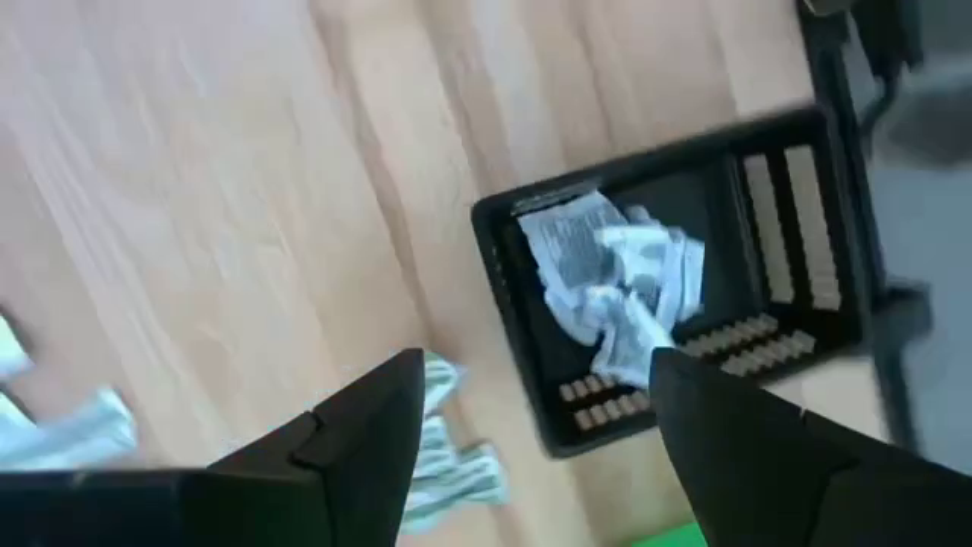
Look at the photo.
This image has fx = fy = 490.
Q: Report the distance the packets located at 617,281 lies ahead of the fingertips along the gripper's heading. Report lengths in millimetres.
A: About 115 millimetres, forward only.
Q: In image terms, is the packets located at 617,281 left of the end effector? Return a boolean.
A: False
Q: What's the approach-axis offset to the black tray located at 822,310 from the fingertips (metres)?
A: Close to 0.110 metres.
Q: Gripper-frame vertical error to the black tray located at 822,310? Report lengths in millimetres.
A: Move 35 millimetres down.
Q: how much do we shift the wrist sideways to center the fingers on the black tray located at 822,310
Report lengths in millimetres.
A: Approximately 143 millimetres right.
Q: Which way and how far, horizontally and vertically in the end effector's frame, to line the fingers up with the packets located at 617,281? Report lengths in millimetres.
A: Go 48 millimetres right and 23 millimetres down.
